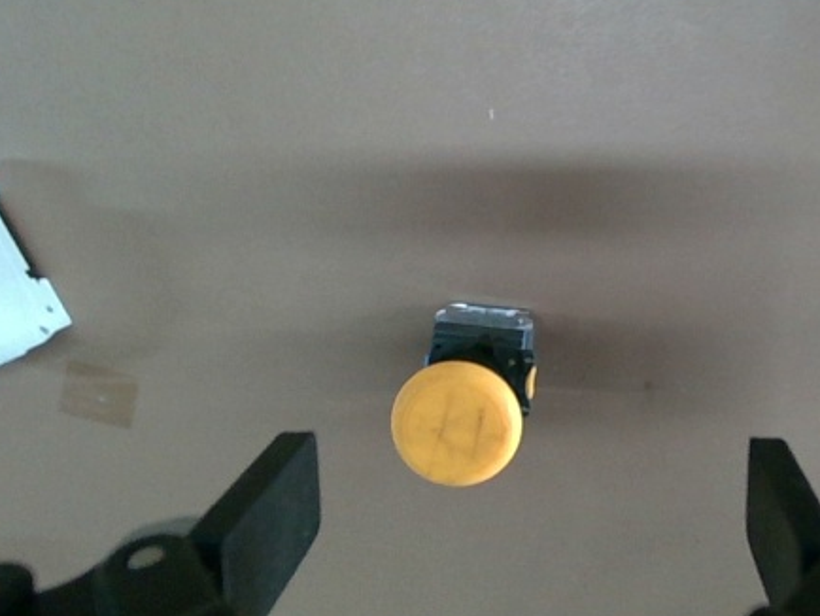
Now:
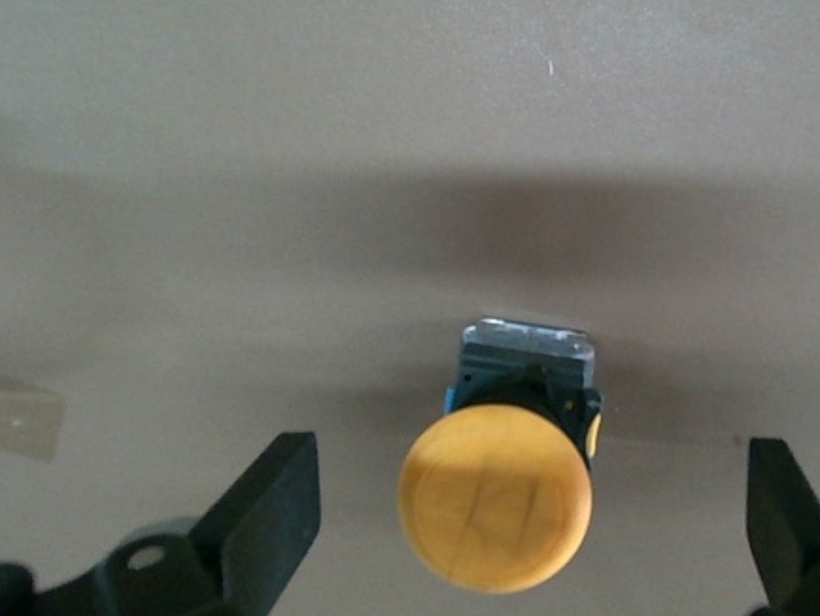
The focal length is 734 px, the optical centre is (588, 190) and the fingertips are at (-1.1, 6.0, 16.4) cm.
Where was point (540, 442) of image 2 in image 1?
[484, 383]
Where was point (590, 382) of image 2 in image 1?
[528, 345]
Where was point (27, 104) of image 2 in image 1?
[96, 160]
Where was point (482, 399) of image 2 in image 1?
[447, 358]
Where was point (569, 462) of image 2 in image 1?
[504, 394]
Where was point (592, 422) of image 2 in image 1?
[529, 373]
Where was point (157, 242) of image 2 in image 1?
[202, 256]
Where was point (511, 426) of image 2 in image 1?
[464, 374]
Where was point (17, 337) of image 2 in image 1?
[100, 335]
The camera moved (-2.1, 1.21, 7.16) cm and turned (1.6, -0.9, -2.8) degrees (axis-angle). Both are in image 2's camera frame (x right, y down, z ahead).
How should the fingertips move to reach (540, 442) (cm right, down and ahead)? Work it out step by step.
In image 1: (484, 383)
Lens distortion: small
Without the rotation = (484, 383) rotated by (-1.6, 0.9, 2.8) degrees = (485, 400)
Parallax in x = 485 − 540 = -55 px
Pixels from centre = 485 − 588 = -103 px
Depth = (focal length × move right − pixels from centre × move ahead) ÷ parallax = (734 × (-2.1) − (-103) × 7.16) ÷ (-55) = (-1541.4 − (-737.48)) ÷ (-55) = -803.92 ÷ (-55) = 14.6 cm
Right of the camera = (x − centre x) × depth ÷ focal length = (540 − 588) × 14.6 ÷ 734 = -1.0 cm
Down from the camera = (y − centre y) × depth ÷ focal length = (442 − 190) × 14.6 ÷ 734 = 5.0 cm
Offset = (right, down, depth) − fingertips = (-1.0, 5.0, 14.6) − (-1.1, 6.0, 16.4) = (0.1, -1.0, -1.8) cm
If I closed now, would that point be between the fingertips? maybe
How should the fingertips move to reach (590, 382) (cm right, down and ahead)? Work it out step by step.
In image 1: (528, 345)
Lens distortion: small
Without the rotation = (528, 345) rotated by (-1.6, 0.9, 2.8) degrees = (531, 363)
Parallax in x = 531 − 590 = -59 px
Pixels from centre = 531 − 588 = -57 px
Depth = (focal length × move right − pixels from centre × move ahead) ÷ parallax = (734 × (-2.1) − (-57) × 7.16) ÷ (-59) = (-1541.4 − (-408.12)) ÷ (-59) = -1133.28 ÷ (-59) = 19.2 cm
Right of the camera = (x − centre x) × depth ÷ focal length = (590 − 588) × 19.2 ÷ 734 = 0.1 cm
Down from the camera = (y − centre y) × depth ÷ focal length = (382 − 190) × 19.2 ÷ 734 = 5.0 cm
Offset = (right, down, depth) − fingertips = (0.1, 5.0, 19.2) − (-1.1, 6.0, 16.4) = (1.2, -1.0, 2.8) cm
If I closed now, would that point be between the fingertips? no
